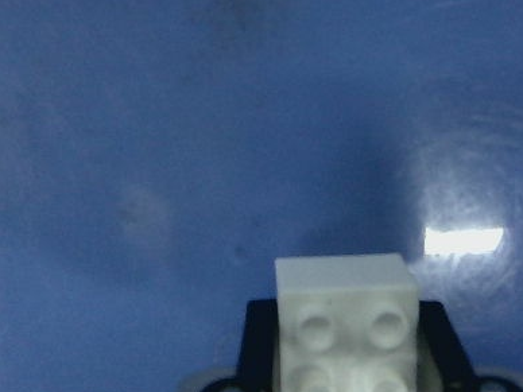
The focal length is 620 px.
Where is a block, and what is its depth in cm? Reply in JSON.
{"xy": [348, 309], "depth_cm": 14.1}
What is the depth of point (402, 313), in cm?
14.2
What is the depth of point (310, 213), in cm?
16.4
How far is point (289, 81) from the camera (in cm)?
15.8
